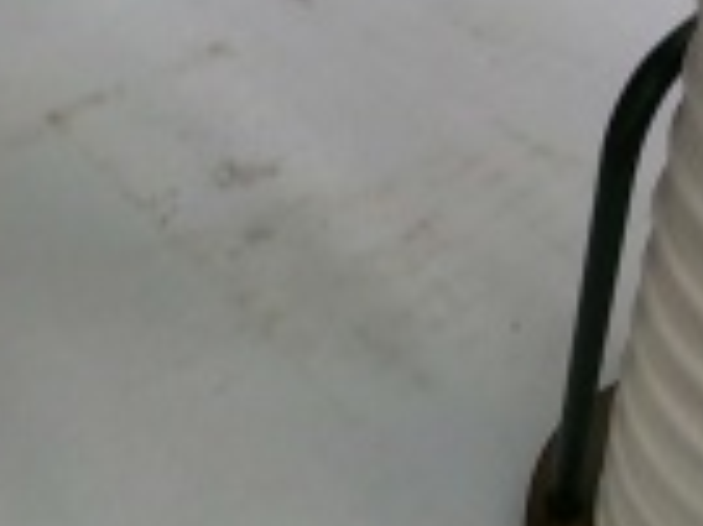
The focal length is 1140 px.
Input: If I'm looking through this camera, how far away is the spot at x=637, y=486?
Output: Somewhere near 23.1 centimetres.
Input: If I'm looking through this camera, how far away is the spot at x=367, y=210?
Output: Somewhere near 35.7 centimetres.
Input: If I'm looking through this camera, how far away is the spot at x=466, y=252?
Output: Somewhere near 34.3 centimetres.
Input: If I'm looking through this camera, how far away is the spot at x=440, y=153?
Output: Somewhere near 37.8 centimetres.
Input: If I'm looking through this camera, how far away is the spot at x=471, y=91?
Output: Somewhere near 40.4 centimetres.
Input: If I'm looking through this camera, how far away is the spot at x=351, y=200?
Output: Somewhere near 36.2 centimetres.
